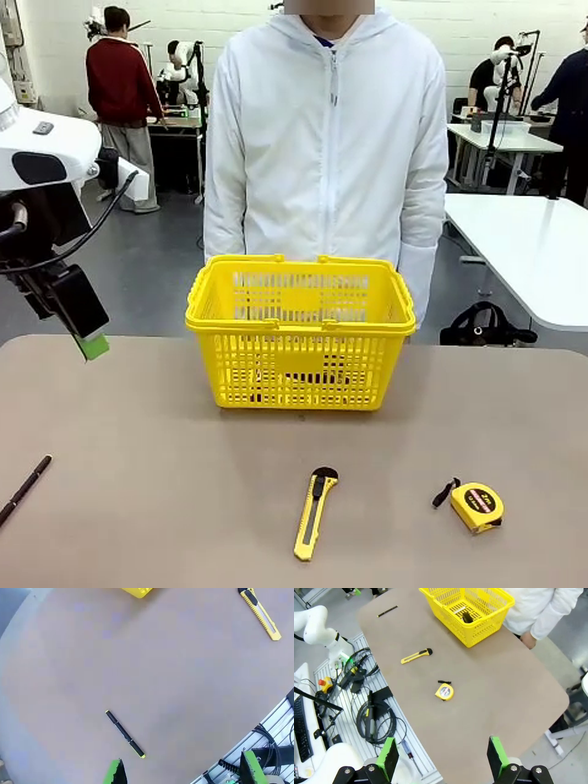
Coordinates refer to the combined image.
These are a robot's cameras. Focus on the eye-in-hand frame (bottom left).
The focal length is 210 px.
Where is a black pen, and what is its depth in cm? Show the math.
Position in the image: (125, 735)
Endpoints: (106, 711), (144, 757)
Apparent span = √((144 - 106)² + (757 - 711)²) = 60 px
True span ≈ 13.4 cm
Distance = focal length · true span / apparent span = 210 · 13.4 / 60 = 46.9 cm
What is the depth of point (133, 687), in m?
0.444
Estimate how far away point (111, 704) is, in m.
0.456
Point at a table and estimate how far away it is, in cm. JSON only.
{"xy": [184, 683], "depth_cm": 43.0}
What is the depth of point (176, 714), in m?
0.440
